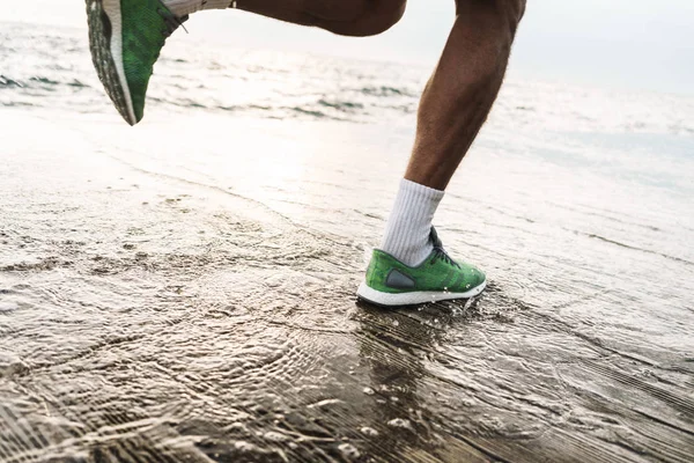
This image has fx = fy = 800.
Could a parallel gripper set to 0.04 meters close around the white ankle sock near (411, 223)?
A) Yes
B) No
B
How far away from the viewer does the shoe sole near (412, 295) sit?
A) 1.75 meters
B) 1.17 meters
A
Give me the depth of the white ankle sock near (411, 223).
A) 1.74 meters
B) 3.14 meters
A
